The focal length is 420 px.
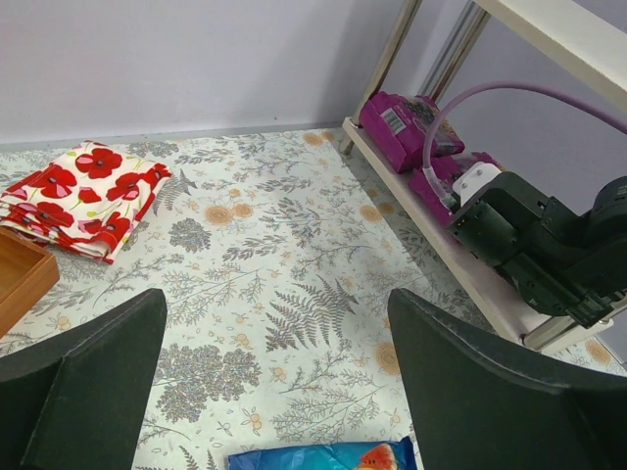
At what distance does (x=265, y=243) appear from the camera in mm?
614

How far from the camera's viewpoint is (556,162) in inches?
30.92

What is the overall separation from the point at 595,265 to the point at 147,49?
23.84 inches

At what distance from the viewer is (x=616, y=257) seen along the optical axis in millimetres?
296

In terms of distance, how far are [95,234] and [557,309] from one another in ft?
1.579

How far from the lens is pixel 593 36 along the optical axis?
20.20 inches

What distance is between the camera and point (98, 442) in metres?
0.089

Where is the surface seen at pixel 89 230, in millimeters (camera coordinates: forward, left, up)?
(496, 275, 5)

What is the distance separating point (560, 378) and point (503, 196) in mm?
299

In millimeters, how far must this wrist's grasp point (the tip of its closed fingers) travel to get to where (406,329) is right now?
45

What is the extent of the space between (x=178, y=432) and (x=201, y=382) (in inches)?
2.21

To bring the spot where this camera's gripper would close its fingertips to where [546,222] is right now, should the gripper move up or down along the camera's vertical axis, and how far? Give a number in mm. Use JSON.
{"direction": "up", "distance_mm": 30}

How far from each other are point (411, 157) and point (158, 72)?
1.383 ft

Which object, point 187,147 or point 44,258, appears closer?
point 44,258

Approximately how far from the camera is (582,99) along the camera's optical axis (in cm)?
72.9

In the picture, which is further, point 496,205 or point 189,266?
point 189,266

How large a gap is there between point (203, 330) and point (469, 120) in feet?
2.344

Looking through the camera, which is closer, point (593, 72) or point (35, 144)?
point (593, 72)

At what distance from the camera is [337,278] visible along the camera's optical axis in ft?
2.015

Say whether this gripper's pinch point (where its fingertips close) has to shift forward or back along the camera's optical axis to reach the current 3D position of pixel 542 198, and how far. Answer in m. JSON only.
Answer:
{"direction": "forward", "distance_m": 0.209}

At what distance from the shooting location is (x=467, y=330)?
10.3 centimetres

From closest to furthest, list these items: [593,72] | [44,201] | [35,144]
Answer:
[593,72] < [44,201] < [35,144]

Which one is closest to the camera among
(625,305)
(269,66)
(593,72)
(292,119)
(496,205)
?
(496,205)

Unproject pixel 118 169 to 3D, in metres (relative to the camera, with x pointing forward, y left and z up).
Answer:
(0.568, 0.273, 0.091)

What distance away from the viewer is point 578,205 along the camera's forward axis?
2.527 feet

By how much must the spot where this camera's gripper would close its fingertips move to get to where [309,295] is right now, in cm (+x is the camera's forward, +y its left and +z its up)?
(43.0, -0.5, -6.2)

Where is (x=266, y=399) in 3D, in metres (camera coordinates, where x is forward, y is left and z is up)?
(0.465, 0.053, -0.183)
